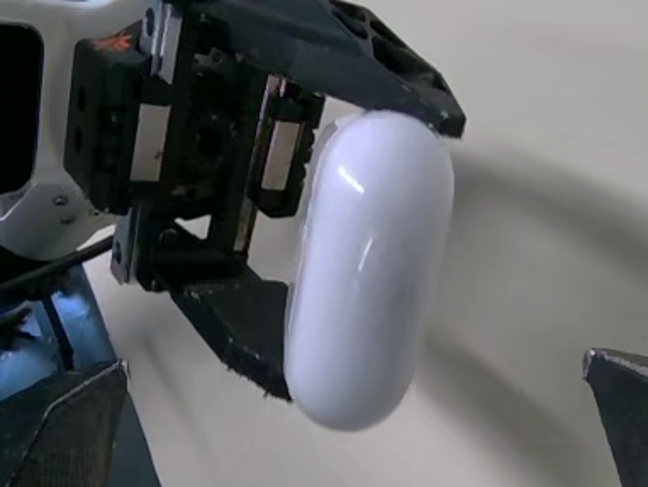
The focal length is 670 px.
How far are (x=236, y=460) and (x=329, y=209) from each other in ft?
0.631

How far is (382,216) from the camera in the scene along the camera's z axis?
0.087 metres

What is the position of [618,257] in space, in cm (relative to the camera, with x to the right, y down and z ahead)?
(8.8, 0.4, 19.9)

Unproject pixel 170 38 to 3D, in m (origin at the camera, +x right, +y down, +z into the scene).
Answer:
(-0.035, -0.046, 0.153)

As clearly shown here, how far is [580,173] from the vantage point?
0.222 metres

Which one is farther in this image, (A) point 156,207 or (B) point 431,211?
(A) point 156,207

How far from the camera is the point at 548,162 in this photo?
233mm

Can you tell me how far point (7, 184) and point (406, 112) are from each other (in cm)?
10.5

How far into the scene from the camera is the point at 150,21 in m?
0.157

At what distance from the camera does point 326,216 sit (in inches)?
3.58

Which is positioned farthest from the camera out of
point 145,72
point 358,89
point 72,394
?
point 145,72

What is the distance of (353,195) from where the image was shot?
0.289ft

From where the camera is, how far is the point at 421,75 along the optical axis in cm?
11.6

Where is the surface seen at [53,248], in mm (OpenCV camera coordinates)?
(-124, 3, 300)

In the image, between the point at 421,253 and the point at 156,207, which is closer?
the point at 421,253

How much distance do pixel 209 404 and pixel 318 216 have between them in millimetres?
209

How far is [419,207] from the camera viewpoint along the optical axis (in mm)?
88

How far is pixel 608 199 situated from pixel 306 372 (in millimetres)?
153

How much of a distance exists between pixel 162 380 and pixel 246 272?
0.509 feet

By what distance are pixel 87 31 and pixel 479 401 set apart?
0.153 meters

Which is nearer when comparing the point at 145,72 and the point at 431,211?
the point at 431,211

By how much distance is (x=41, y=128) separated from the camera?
0.565 ft

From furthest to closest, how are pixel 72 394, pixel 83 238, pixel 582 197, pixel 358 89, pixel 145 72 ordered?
pixel 83 238 > pixel 582 197 > pixel 145 72 > pixel 358 89 > pixel 72 394
